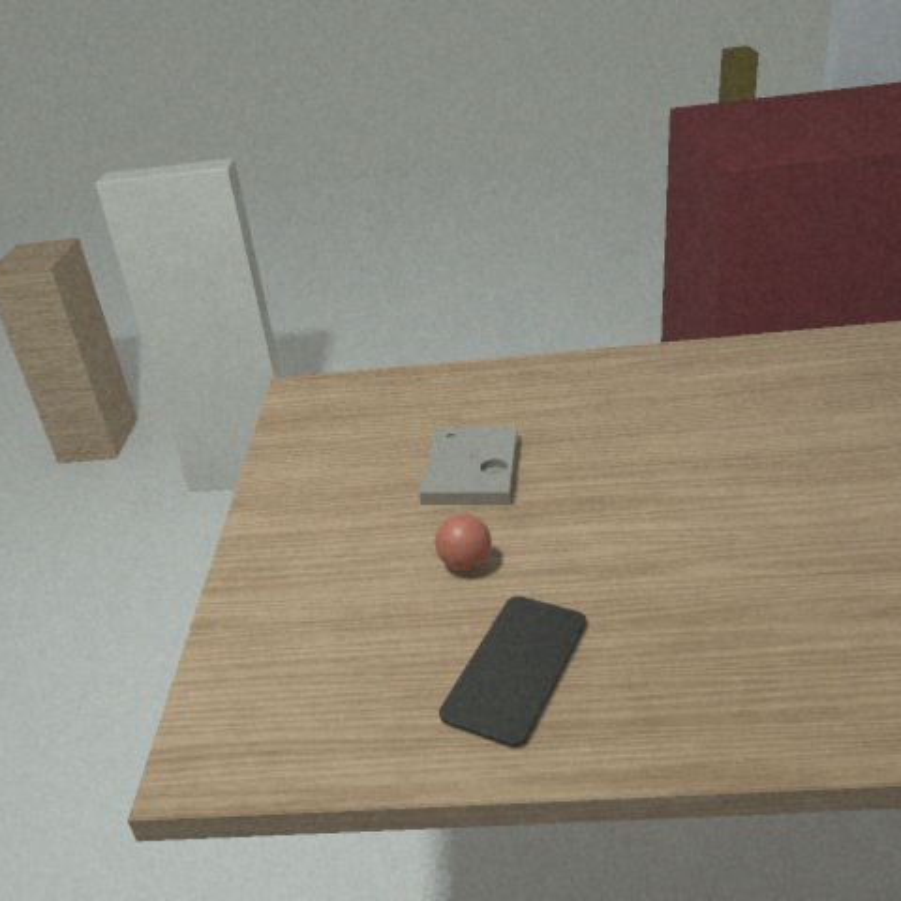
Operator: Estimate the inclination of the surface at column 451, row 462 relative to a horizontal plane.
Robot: 0°
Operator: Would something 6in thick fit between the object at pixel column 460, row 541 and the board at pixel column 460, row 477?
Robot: nope
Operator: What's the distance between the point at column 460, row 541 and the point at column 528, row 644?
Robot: 5in
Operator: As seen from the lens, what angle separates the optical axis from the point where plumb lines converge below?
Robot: 57°
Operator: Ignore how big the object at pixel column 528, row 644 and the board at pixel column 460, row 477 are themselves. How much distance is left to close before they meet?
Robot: 6in
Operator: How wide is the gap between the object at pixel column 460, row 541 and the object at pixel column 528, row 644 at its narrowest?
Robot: 2in
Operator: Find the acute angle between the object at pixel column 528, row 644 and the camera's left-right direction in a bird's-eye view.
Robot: 64°
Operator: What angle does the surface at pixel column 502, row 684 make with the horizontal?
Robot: 0°
